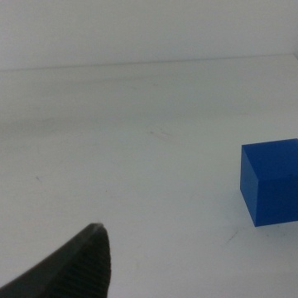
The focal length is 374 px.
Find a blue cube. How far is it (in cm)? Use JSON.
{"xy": [279, 180], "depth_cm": 28.7}
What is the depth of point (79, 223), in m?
0.323
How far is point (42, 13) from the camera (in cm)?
57.6
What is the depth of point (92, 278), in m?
0.100
